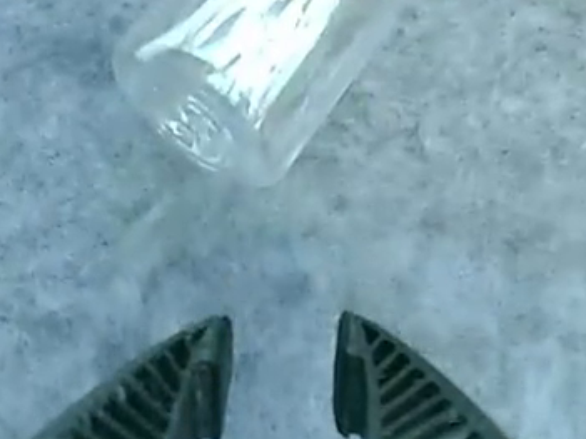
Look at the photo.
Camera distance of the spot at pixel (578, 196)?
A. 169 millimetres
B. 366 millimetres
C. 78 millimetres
A
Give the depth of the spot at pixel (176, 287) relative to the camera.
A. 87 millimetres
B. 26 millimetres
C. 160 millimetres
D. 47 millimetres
C
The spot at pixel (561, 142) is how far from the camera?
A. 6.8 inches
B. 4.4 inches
A
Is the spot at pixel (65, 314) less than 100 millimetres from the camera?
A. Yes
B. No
B
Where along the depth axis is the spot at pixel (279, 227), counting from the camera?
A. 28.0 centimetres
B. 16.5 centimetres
B
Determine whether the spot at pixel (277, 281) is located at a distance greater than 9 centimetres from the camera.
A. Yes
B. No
A
